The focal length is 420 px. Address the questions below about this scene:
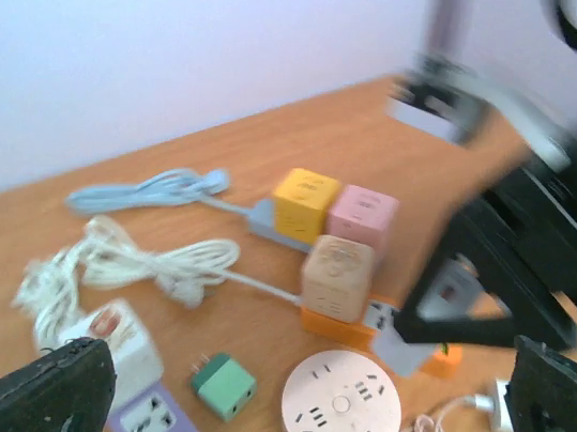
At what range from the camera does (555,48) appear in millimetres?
733

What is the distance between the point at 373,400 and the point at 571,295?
0.248 meters

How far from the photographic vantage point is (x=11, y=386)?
0.072 m

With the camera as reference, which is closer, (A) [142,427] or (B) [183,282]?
(A) [142,427]

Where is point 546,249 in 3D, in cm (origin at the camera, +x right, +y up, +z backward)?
(8.8, -1.1, -13.8)

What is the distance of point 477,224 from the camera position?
0.153 metres

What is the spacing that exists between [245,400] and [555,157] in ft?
1.044

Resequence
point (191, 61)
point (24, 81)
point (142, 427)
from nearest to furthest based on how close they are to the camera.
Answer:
point (142, 427) < point (24, 81) < point (191, 61)

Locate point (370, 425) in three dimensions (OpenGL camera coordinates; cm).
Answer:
(6.7, -17.0, -33.6)

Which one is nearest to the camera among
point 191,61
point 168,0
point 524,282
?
point 524,282

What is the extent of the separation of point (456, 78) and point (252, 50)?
0.598 metres

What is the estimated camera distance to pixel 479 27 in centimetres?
84.1

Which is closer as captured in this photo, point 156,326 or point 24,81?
point 156,326

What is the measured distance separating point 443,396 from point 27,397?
389 millimetres

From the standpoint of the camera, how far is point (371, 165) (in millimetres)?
662

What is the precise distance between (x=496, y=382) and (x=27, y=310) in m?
0.475

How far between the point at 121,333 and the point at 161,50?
17.69 inches

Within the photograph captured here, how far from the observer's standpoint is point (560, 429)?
0.254ft

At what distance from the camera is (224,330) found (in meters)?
0.434

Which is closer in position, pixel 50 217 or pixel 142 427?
pixel 142 427

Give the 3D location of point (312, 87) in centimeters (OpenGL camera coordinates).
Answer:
(4.7, 25.6, -83.0)

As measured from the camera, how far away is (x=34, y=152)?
607mm

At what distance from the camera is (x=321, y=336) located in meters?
0.429
